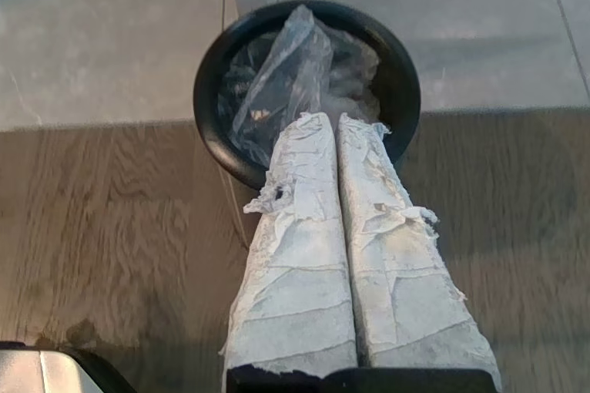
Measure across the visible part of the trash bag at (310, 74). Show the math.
Physical size ~ 16.8 cm
Edge pixels: (219, 113), (372, 49)
Size in the image = sqrt((372 - 219)**2 + (113 - 49)**2) = 166 px
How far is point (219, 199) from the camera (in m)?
0.766
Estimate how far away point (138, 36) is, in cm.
89.4
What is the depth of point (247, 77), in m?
0.492
